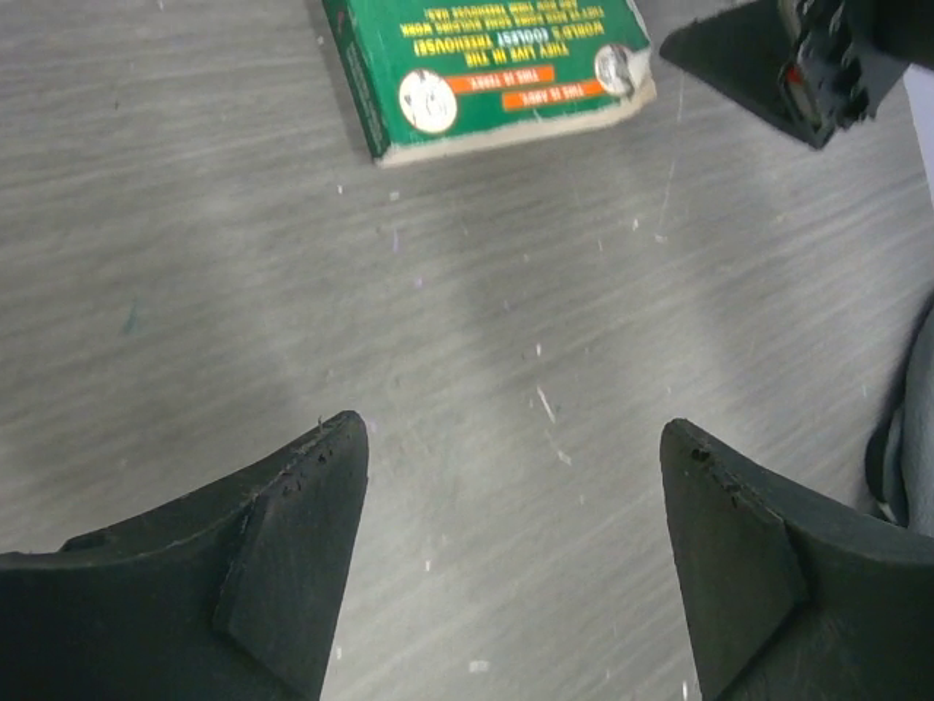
The gripper's remaining advance to be level with the green book near column 477, row 76 is 160 mm.
The side of the gripper that the green book near column 477, row 76 is on is the left.
